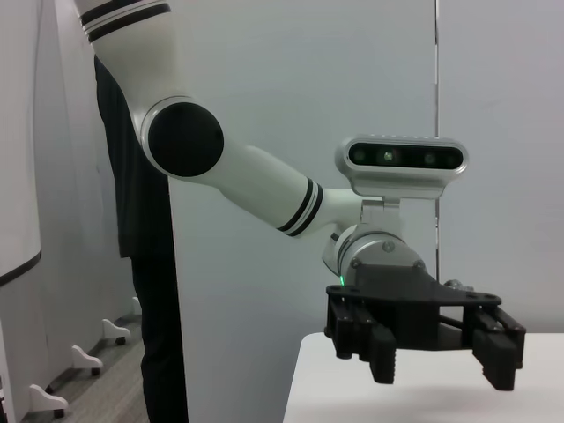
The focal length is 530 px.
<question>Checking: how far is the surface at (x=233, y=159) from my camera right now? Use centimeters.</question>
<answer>approximately 42.3 cm</answer>
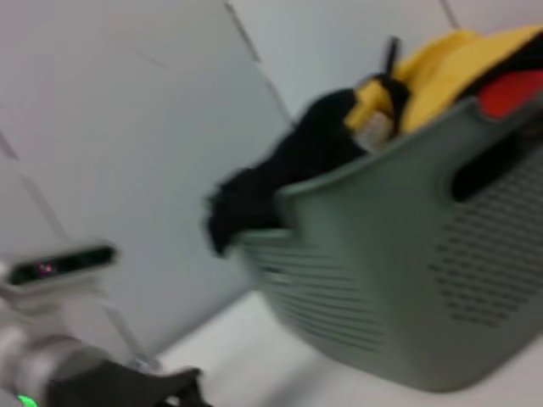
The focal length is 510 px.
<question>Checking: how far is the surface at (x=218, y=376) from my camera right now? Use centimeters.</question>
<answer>approximately 64.8 cm</answer>
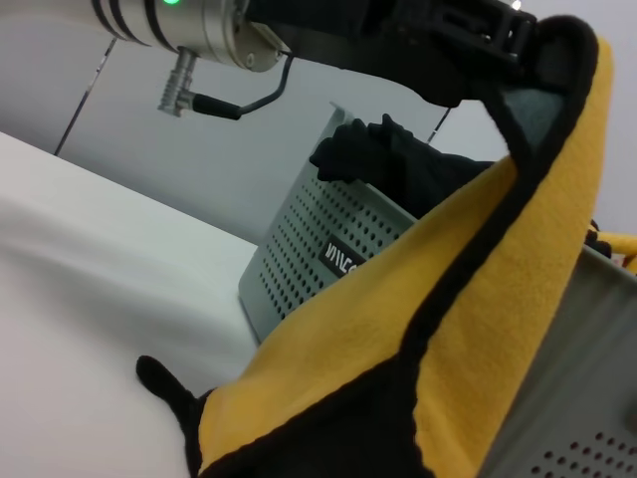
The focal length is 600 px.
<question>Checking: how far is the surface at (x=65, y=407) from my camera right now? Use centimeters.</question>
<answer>approximately 29.2 cm</answer>
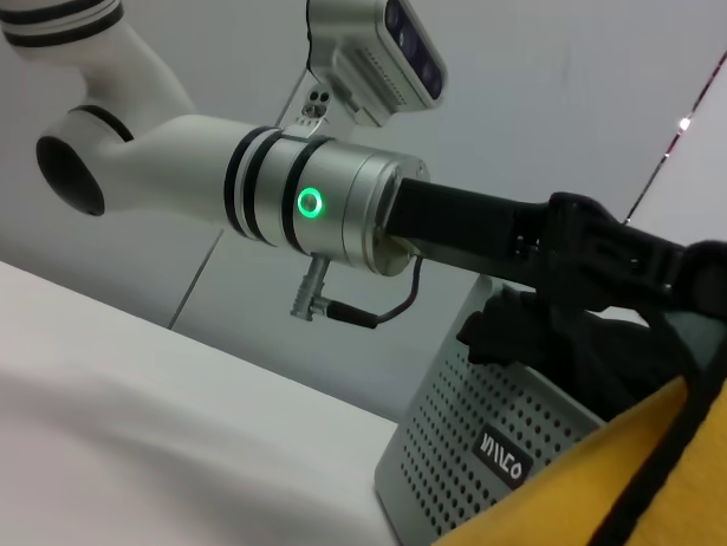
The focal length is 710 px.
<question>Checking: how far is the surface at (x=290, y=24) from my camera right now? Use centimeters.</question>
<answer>approximately 66.7 cm</answer>
